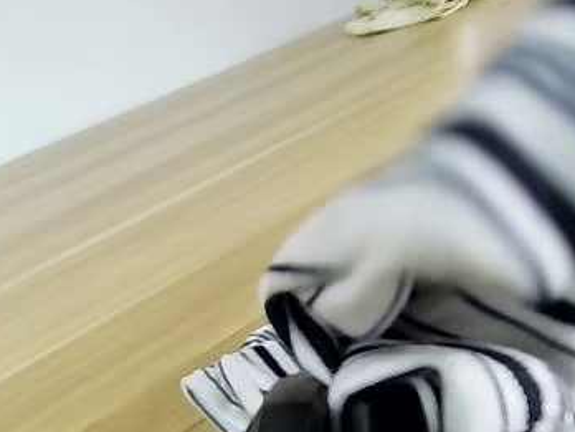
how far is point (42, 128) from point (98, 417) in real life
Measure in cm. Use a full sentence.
As the crow flies, point (98, 417) to point (42, 128) is 50.0 cm.
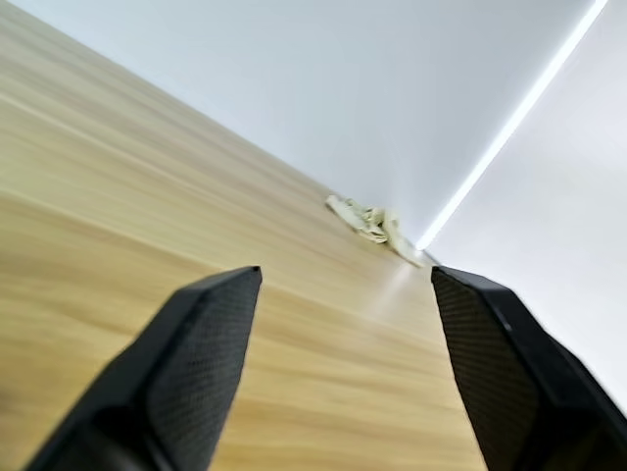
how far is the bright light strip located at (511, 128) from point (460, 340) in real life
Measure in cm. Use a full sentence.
As the crow flies, point (460, 340) to the bright light strip located at (511, 128) is 107.0 cm.
